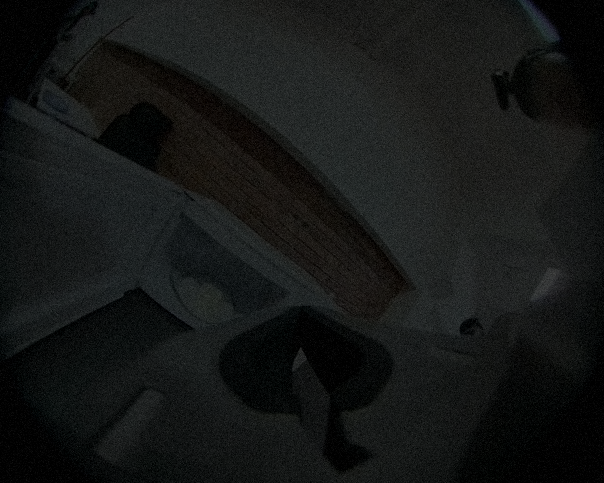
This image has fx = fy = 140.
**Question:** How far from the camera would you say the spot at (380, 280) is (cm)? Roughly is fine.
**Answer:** 103 cm.

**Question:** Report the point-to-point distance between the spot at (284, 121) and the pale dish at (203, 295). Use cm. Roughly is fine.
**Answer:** 79 cm.

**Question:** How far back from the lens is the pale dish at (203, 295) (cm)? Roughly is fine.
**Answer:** 30 cm.

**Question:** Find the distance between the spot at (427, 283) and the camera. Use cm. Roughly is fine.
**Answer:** 101 cm.

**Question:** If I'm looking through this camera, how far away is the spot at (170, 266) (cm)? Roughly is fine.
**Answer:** 30 cm.

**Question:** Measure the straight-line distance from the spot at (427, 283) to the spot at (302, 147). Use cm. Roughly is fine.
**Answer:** 145 cm.

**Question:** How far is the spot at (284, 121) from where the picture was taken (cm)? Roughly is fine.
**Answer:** 58 cm.

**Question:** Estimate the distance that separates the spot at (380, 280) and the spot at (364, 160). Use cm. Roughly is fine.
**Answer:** 89 cm.

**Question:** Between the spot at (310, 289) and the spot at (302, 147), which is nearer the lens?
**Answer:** The spot at (310, 289).

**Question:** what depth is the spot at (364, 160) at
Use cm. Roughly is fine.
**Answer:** 71 cm.

